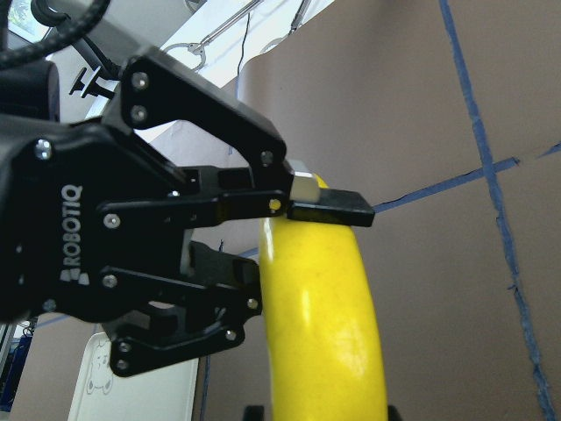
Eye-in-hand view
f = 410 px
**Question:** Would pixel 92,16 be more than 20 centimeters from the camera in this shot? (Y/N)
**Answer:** N

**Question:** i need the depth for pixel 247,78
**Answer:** 77.0 centimeters

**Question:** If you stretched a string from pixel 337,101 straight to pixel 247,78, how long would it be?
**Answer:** 27.0 centimeters

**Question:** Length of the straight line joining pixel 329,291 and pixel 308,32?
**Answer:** 63.3 centimeters

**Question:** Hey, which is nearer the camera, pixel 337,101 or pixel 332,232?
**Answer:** pixel 332,232

